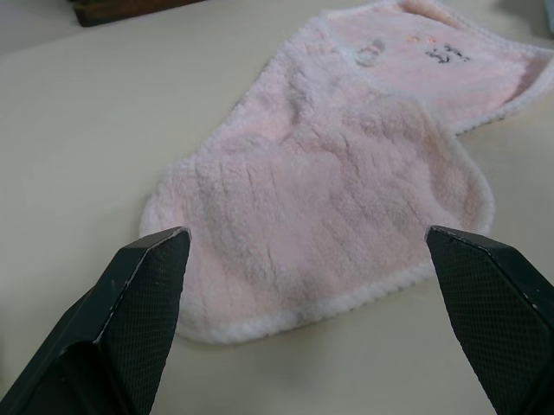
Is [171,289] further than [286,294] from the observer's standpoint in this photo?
No

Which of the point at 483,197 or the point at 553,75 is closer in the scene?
the point at 483,197

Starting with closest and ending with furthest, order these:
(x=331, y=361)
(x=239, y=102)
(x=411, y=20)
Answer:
(x=331, y=361) < (x=239, y=102) < (x=411, y=20)

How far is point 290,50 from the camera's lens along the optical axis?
31.8cm

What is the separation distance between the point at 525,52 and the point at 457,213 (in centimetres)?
22.6

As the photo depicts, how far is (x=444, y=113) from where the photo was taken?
9.64 inches

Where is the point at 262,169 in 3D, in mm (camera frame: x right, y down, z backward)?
(-9, -23, -202)

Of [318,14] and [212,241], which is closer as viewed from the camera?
[212,241]

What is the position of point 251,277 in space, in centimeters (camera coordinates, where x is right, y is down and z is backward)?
(-1.2, 3.2, -15.9)

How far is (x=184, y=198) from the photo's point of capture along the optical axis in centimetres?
18.8

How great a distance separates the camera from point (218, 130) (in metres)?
0.23

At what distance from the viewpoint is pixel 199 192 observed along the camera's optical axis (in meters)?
0.19

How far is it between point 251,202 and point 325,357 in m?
0.09

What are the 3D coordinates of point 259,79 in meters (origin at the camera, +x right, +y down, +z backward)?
(-0.015, -0.107, -0.283)

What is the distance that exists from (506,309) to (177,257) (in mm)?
76

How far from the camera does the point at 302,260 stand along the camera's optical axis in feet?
0.54

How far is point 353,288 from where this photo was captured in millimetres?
156

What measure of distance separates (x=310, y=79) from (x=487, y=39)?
18.9 cm

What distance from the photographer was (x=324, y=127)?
231mm

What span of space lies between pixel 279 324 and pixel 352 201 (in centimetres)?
7.9

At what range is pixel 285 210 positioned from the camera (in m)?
0.18

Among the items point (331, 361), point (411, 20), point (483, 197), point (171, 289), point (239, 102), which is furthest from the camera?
point (411, 20)

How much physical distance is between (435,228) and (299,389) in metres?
0.08
